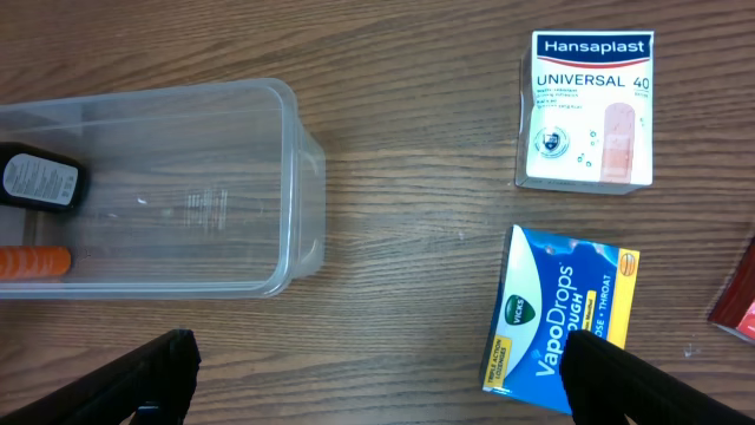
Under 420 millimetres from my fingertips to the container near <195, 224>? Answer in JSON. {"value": true}
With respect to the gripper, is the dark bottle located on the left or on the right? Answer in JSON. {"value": "left"}
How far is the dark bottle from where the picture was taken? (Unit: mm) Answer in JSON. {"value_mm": 320}
